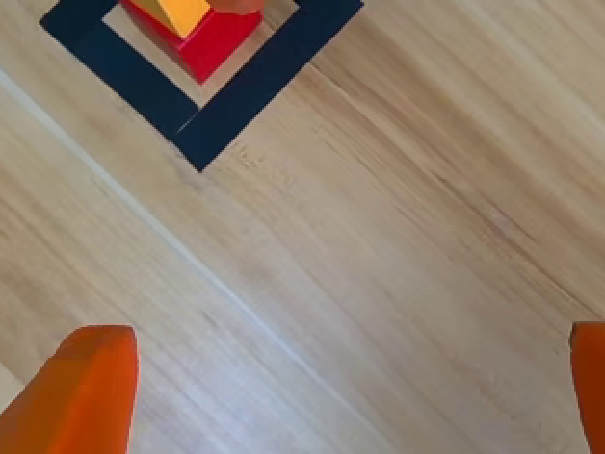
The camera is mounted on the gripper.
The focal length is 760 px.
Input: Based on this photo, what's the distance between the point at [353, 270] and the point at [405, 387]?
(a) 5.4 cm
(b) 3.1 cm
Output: a
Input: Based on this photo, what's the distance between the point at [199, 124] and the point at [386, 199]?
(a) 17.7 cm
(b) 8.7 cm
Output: b
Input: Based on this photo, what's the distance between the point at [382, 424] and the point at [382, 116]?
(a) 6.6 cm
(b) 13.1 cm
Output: b
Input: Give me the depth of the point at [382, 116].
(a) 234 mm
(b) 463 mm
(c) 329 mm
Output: c
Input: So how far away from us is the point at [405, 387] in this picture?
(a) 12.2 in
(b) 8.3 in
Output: a
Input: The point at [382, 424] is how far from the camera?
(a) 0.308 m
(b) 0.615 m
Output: a
